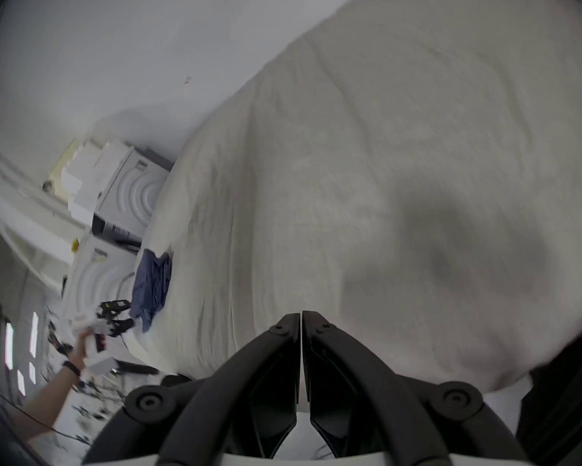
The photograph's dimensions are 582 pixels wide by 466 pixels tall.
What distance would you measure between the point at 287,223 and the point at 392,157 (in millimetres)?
134

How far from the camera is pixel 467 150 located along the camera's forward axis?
0.421 feet

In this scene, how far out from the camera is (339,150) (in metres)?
0.230

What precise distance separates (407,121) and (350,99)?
107 mm

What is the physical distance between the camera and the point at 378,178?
183 mm

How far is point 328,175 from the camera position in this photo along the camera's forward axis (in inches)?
8.97

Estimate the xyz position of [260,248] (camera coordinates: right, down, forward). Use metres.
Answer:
(-0.037, 0.019, 0.260)

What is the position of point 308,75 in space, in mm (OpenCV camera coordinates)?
(33, -331, 369)

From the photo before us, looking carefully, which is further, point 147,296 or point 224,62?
point 224,62

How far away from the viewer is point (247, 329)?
0.226 m

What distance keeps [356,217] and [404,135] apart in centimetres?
9.8

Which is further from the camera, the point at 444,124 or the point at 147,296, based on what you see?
the point at 147,296

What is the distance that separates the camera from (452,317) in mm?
107

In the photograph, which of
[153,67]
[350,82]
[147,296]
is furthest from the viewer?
[153,67]

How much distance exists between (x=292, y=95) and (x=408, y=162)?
12.50 inches

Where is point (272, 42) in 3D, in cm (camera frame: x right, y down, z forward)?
(-11.0, -93.1, 77.1)

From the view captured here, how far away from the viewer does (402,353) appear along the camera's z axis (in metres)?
0.121

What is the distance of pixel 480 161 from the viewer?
0.118m

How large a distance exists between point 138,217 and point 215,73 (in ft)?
3.003

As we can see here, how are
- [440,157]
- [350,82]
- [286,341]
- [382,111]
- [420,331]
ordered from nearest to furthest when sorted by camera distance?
[286,341] → [420,331] → [440,157] → [382,111] → [350,82]

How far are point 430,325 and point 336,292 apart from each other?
0.081 m

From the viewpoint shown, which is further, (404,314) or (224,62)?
(224,62)

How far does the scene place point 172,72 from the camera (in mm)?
848
